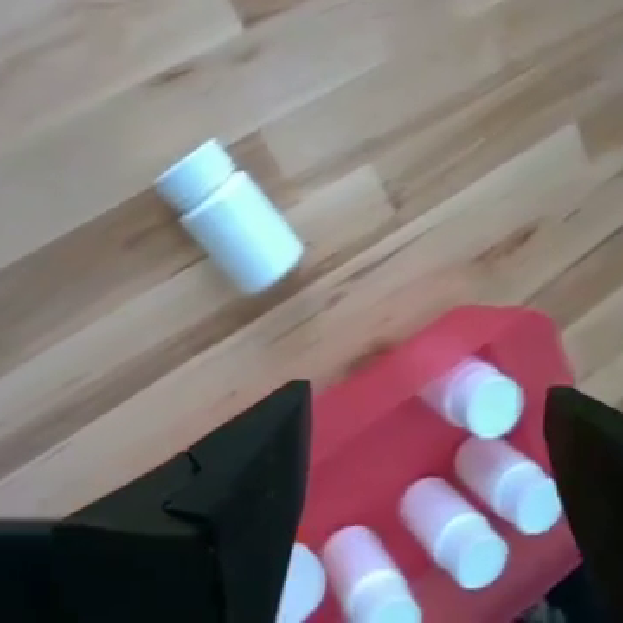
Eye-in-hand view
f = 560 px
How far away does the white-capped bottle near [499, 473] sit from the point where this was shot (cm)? approx. 35.5 centimetres
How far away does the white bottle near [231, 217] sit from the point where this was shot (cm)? approx. 26.4 centimetres
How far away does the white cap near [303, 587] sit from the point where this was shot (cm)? approx. 29.3 centimetres
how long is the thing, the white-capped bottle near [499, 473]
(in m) approx. 0.077 metres
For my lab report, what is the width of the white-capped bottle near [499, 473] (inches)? approx. 1.5 inches
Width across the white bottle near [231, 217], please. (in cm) approx. 3.7 centimetres
